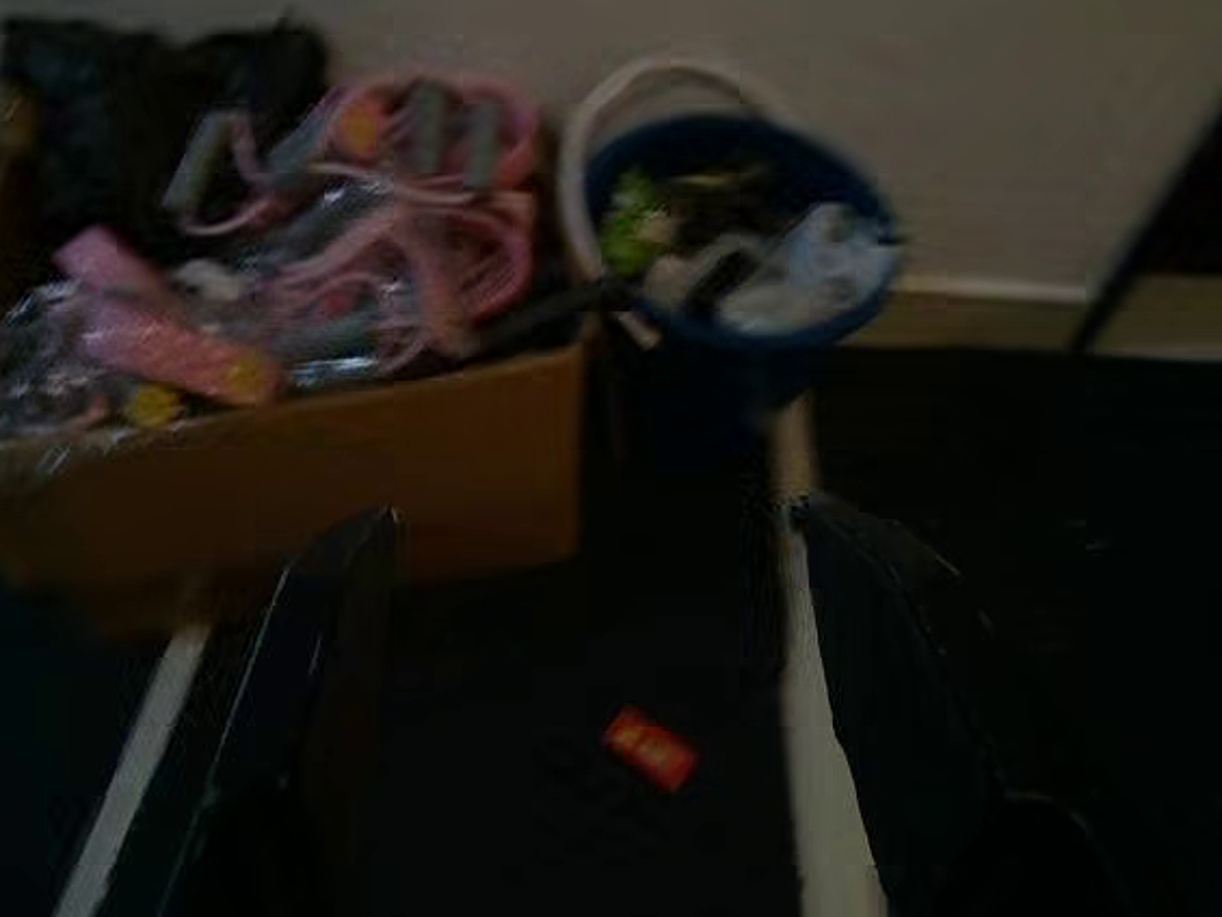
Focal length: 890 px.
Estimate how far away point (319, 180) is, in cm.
75.9
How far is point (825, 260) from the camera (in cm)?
85.2
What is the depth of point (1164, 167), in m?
0.970
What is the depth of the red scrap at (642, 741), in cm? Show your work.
Physical size ≈ 8.4 cm
Endpoints: (615, 720), (689, 776)
Size in pixels = √((689 - 615)² + (776 - 720)²) = 93 px
Distance from the camera = focal length × physical size / size in pixels = 890 × 8.4 / 93 = 80.4 cm
